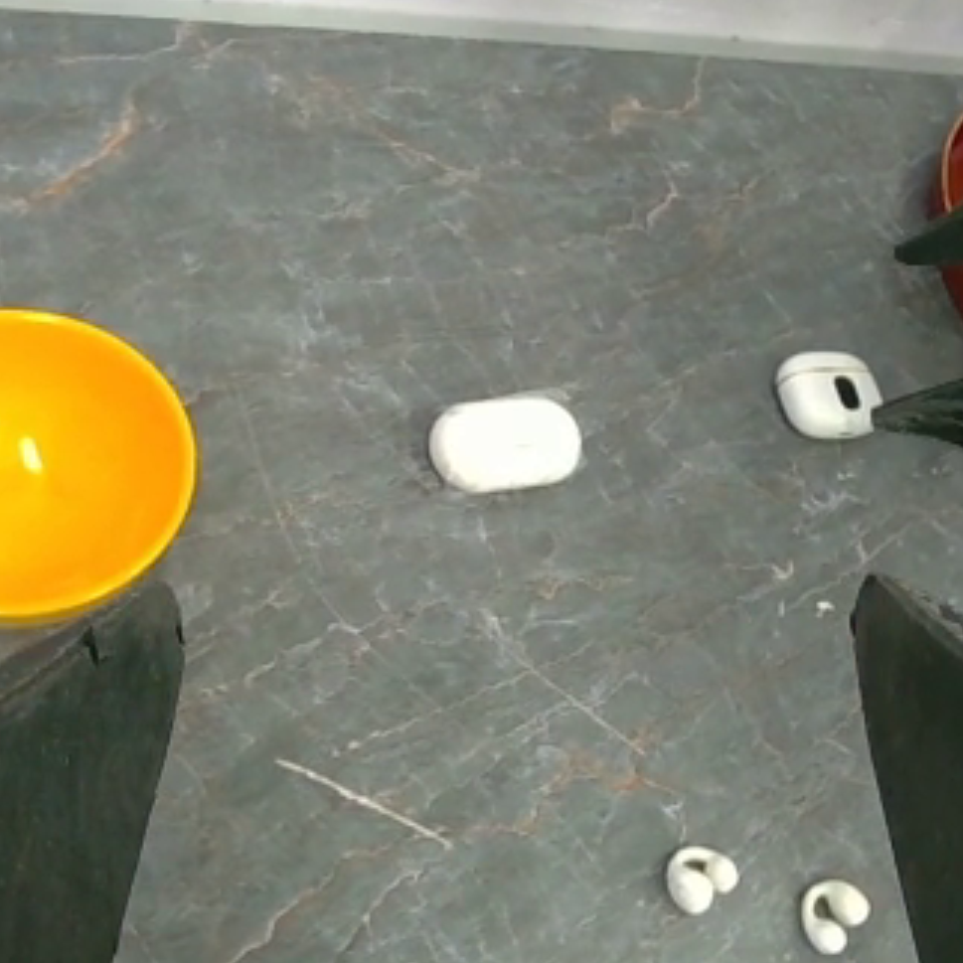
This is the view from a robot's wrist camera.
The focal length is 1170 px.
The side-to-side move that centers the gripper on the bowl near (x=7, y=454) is 7 in to the left.
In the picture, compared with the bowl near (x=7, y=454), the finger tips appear lower.
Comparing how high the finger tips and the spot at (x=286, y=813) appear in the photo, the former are higher.
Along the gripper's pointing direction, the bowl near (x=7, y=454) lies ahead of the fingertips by 7 in.
